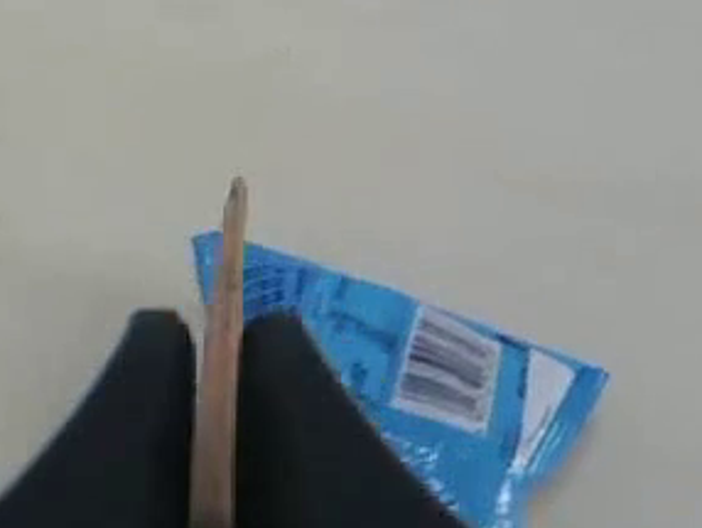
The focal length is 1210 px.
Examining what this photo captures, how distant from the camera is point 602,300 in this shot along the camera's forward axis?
467mm

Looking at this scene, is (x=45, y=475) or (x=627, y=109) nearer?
(x=45, y=475)

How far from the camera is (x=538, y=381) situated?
0.41 m

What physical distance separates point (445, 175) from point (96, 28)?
157mm

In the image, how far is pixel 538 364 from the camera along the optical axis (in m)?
0.42

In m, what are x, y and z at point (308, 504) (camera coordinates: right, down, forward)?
(-0.003, 0.016, 0.084)

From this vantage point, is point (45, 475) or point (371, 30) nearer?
point (45, 475)

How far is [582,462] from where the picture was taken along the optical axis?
0.42 m

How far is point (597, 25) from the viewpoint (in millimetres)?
571

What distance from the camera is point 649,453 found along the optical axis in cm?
43.0

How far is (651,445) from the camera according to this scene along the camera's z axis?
43.3 cm

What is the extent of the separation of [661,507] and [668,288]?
0.304 feet

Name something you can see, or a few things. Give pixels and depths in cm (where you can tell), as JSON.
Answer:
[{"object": "long thin brown wooden chopstick", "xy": [231, 259]}, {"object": "blue foil snack bag", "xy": [443, 372], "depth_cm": 40.0}]

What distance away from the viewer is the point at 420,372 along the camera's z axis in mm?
398

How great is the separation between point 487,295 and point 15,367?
171mm

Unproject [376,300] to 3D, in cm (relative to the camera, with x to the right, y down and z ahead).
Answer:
(0.8, 1.2, 41.0)

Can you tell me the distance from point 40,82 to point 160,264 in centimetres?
10.0
